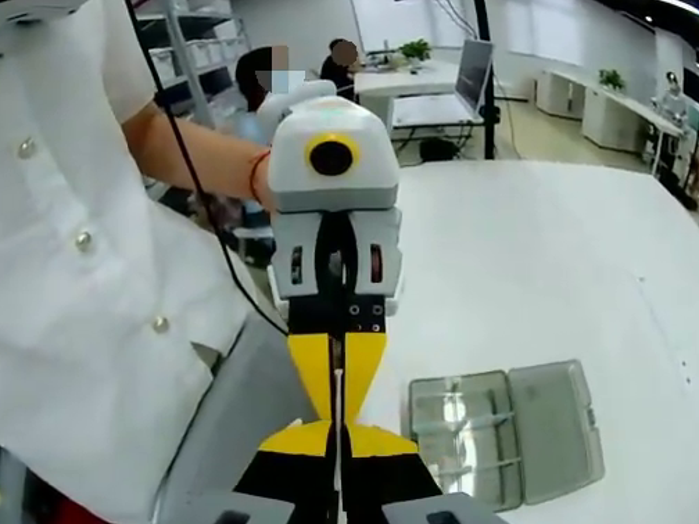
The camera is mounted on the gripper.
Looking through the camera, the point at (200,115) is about 1747mm away.
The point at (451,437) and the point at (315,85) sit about 361mm from each other.
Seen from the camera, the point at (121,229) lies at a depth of 161mm.
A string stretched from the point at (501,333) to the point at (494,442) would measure 156mm.
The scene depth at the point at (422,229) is 556mm.
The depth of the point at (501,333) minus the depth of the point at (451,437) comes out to 87mm.
